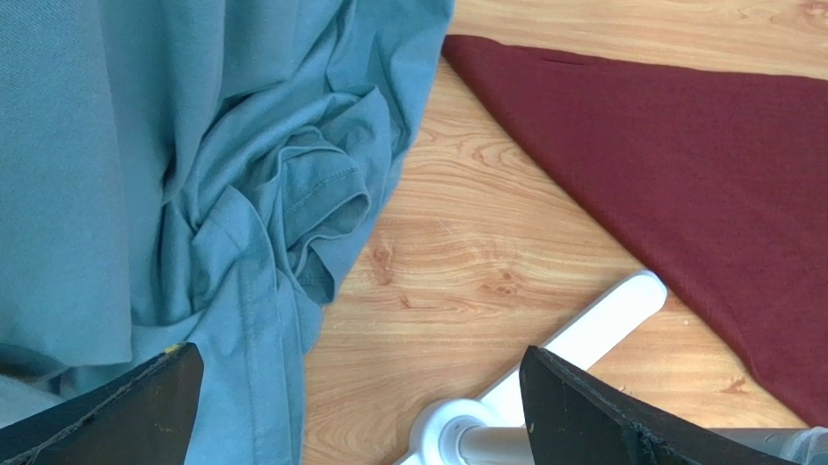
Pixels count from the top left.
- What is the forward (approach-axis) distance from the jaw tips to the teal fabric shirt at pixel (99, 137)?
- 6.6 centimeters.
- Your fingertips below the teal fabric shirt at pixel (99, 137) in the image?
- Yes.
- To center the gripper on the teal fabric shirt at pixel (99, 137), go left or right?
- Left.
